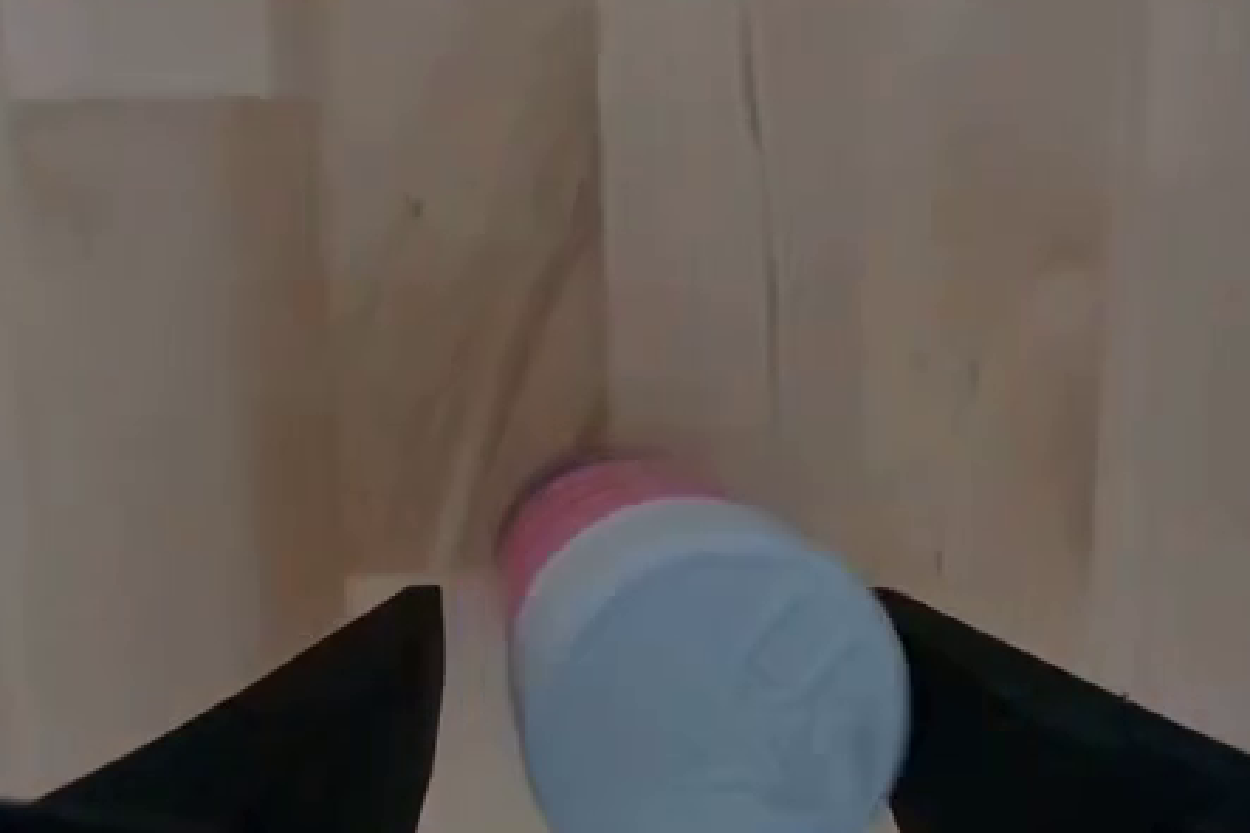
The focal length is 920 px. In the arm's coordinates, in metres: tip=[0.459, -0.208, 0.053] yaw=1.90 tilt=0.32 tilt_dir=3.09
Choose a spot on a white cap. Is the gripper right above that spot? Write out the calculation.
White cap: at (715, 704)
Going straight down, the gripper lands at: (666, 639)
Offset right in the image ≈ -0.001 m
Offset up in the image ≈ -0.001 m
Image right, in the arm's axes = (cos(yaw), sin(yaw)) = (cos(1.90), sin(1.90)) = (-0.323, 0.946)
Image up, in the arm's axes = (-sin(yaw), cos(yaw)) = (-0.946, -0.323)
Move = offset right * image right + offset up * image up = -0.001 * (-0.323, 0.946) + (-0.001) * (-0.946, -0.323) = (0.001, -0.001) m
Goal = tip + move = (0.459, -0.208) + (0.001, -0.001) = (0.460, -0.209) m
Distance to move = sqrt(0.001^2 + (-0.001)^2) = 0.001 m
Lined up (within 0.02 m)? 0.001 < 0.02, so yes
